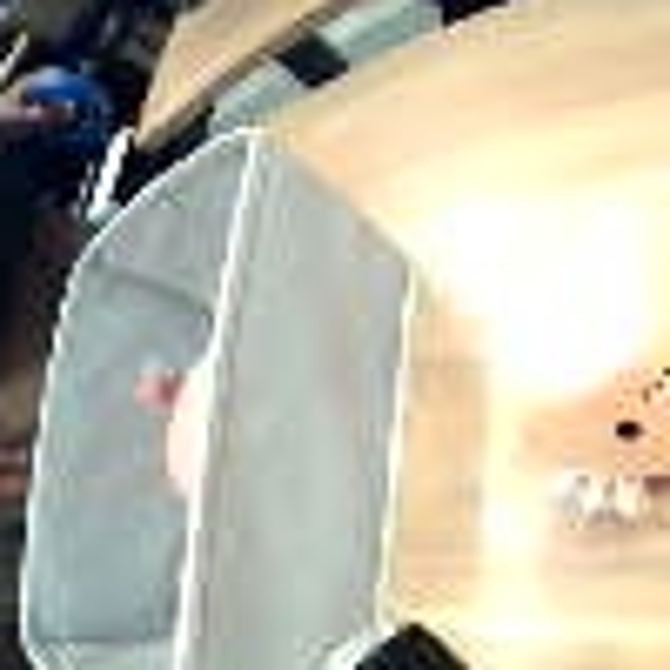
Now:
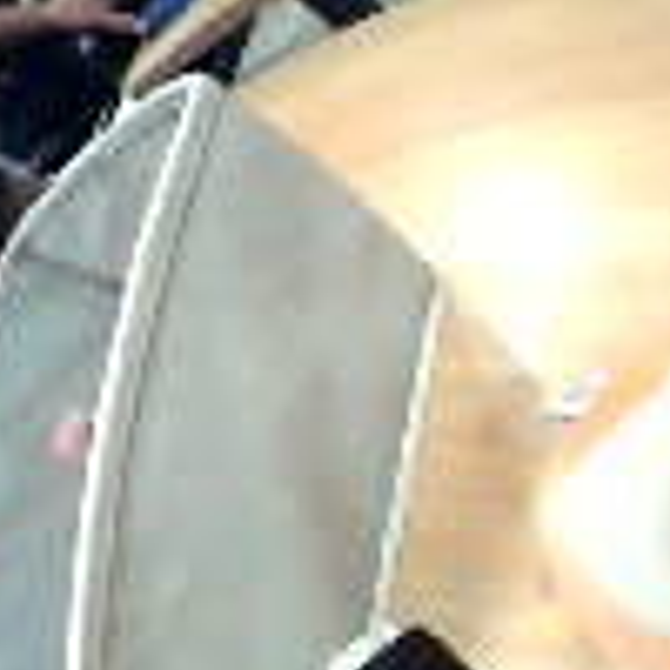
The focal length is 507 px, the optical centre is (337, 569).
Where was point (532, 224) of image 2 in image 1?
[478, 224]
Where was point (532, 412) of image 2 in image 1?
[490, 347]
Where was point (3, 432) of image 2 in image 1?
[82, 406]
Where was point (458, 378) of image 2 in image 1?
[436, 334]
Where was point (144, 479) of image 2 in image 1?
[245, 369]
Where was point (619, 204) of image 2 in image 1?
[536, 201]
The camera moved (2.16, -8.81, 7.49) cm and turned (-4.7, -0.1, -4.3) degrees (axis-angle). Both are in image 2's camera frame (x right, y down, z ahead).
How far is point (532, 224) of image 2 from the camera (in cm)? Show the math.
In image 1: (478, 224)
Lens distortion: too large to triangulate
Depth ≈ 21.2 cm
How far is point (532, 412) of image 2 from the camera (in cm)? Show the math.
In image 1: (490, 347)
Lens distortion: too large to triangulate
Depth ≈ 21.5 cm
